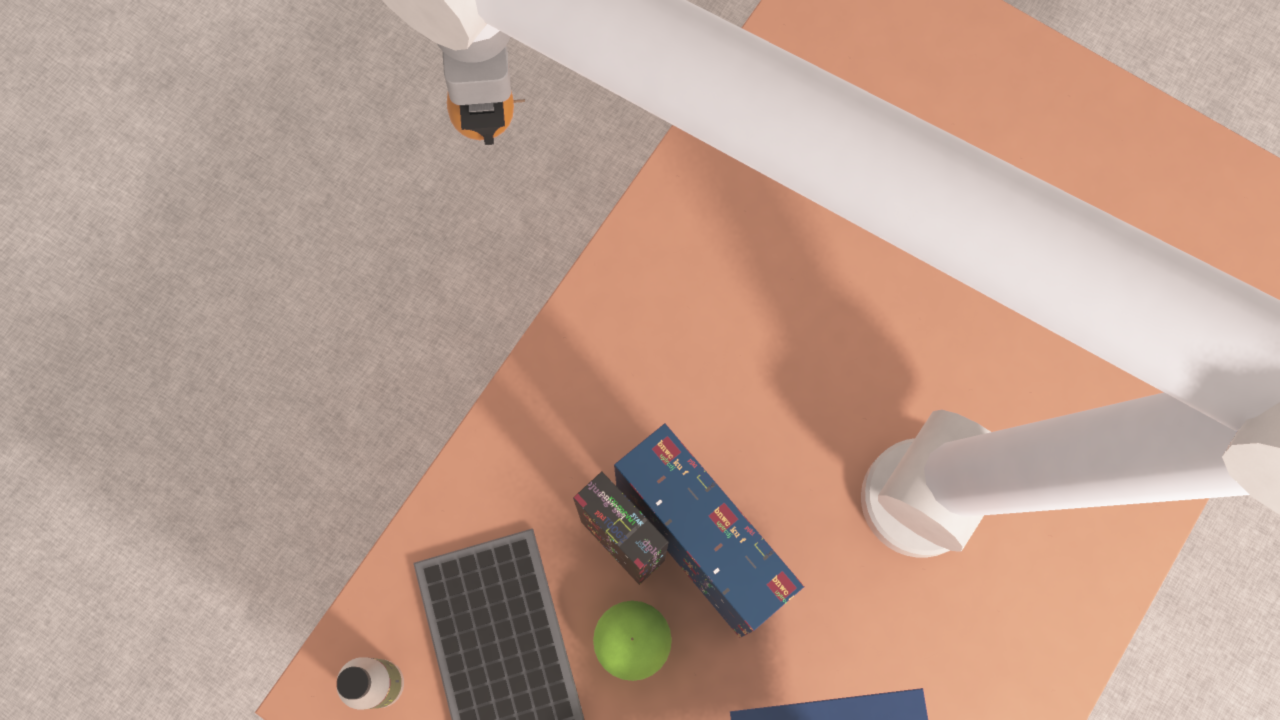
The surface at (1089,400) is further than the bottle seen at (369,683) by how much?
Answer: 20.1 centimeters
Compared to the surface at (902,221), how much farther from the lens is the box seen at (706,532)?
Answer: 46.0 centimeters
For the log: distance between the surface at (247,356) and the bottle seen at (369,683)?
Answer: 97.9 centimeters
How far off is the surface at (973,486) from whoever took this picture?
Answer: 109.5 centimeters
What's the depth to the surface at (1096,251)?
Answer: 69.4 centimeters
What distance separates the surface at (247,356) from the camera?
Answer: 204.4 centimeters
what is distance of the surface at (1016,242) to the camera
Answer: 70.7 centimeters
